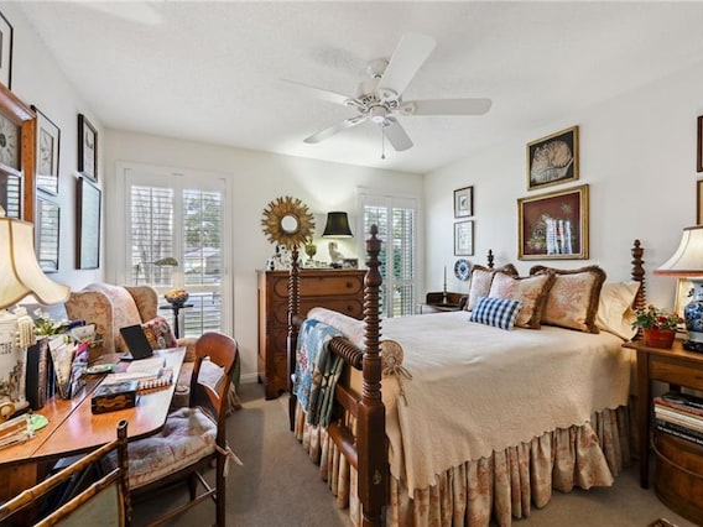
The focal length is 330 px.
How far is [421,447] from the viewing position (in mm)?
1442

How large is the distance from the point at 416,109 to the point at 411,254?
9.43 ft

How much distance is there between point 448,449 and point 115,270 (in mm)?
3368

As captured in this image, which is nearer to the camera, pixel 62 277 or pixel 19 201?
pixel 19 201

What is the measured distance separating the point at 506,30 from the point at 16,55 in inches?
103

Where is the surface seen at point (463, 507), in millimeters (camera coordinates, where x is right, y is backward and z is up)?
(546, -1588, -1187)

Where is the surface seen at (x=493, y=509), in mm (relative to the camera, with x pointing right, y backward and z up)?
(756, -1741, -1308)

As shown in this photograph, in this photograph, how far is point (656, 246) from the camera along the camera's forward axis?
2.37 m

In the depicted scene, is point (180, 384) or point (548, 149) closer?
point (180, 384)

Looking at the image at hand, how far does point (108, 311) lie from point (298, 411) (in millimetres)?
1564

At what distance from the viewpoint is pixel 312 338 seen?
78.2 inches

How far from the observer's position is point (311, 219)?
404cm

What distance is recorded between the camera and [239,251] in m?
3.71

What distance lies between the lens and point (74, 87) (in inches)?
95.9

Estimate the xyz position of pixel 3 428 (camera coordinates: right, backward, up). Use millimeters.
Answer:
(-1107, -1046, -525)

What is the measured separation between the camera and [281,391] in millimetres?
3335

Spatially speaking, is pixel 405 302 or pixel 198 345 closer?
pixel 198 345

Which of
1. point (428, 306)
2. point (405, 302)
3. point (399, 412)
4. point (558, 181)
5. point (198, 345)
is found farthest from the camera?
point (405, 302)

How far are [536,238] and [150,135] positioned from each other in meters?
4.02

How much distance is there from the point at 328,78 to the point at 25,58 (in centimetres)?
170

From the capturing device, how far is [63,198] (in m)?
2.28

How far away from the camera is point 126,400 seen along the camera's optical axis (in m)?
1.26

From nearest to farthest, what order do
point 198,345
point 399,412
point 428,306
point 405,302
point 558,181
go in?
point 399,412 → point 198,345 → point 558,181 → point 428,306 → point 405,302
